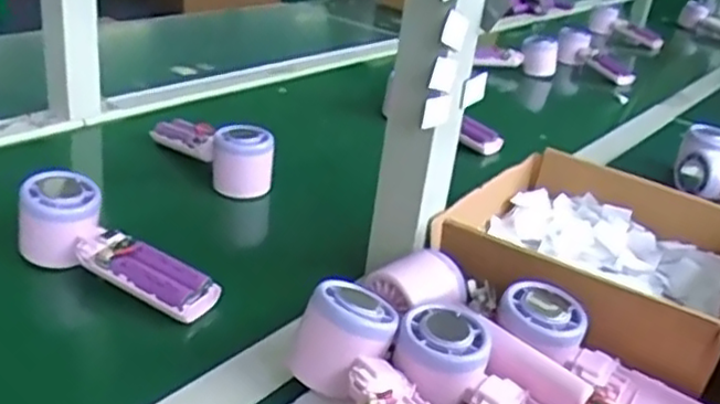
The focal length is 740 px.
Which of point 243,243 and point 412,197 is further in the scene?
point 243,243

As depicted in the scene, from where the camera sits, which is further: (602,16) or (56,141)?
(602,16)

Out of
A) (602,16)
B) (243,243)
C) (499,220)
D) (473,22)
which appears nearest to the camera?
(473,22)

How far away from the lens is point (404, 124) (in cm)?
50.3

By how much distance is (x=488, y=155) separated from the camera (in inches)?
33.63

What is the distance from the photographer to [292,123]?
927 millimetres

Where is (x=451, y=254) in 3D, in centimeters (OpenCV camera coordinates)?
(6.5, 3.8, 53.0)

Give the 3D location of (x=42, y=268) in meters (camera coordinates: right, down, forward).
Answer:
(-0.238, 0.050, 0.554)

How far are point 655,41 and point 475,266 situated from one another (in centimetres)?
108.0

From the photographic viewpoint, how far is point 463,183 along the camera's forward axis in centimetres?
88.2

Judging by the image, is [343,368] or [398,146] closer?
[343,368]

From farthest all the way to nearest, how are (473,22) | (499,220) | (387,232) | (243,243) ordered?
(243,243), (499,220), (387,232), (473,22)

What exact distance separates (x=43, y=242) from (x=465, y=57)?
1.079ft

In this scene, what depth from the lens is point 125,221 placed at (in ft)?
2.578

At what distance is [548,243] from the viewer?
62.0cm

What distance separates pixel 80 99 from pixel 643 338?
60.3 centimetres

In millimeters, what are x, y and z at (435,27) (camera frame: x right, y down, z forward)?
(48, -111, 467)

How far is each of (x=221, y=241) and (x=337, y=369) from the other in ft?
1.085

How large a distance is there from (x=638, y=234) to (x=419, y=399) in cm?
31.1

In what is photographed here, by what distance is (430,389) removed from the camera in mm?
437

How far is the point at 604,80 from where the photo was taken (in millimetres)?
1221

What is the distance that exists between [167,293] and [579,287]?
0.920ft

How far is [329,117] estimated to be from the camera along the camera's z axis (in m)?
0.918
